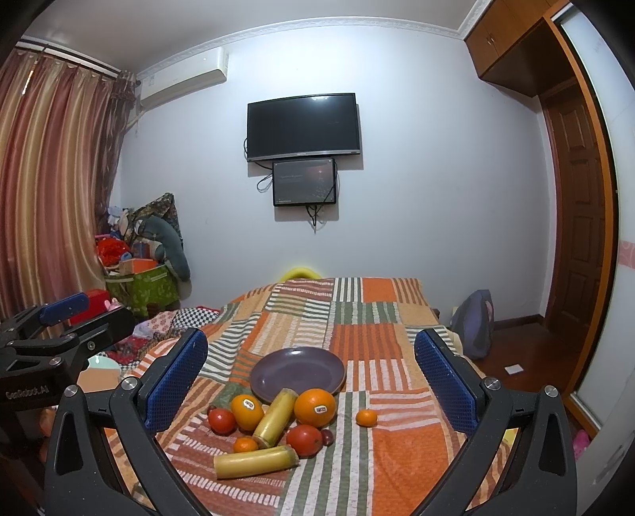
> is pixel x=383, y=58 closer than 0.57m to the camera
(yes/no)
no
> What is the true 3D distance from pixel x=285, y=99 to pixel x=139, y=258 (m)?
1.43m
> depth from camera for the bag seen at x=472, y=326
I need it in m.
1.25m
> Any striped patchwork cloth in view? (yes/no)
yes
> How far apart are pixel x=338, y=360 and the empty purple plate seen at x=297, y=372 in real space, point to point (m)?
0.09m
